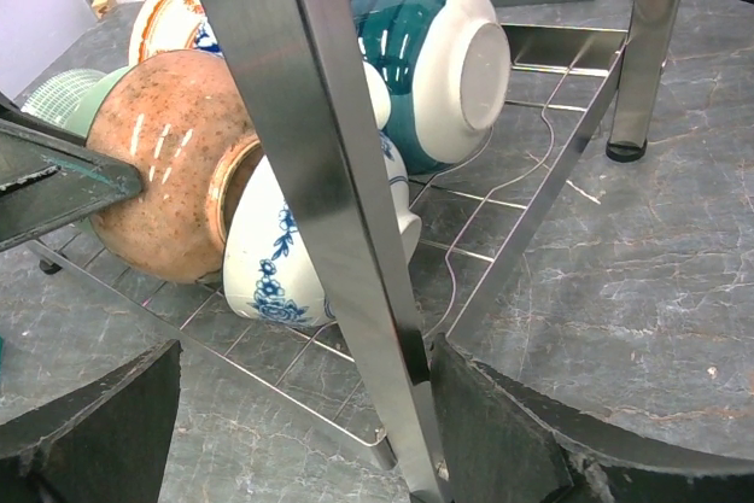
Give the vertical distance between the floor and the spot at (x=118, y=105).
162 millimeters

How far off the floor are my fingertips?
146 millimeters

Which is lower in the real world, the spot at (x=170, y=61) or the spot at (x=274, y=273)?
the spot at (x=274, y=273)

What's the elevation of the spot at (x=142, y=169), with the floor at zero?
143 millimeters

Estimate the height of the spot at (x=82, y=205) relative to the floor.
144 millimeters

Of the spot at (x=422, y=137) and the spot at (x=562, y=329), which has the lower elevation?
the spot at (x=562, y=329)

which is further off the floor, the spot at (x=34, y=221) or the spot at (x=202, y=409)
the spot at (x=34, y=221)

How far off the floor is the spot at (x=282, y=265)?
114 millimeters

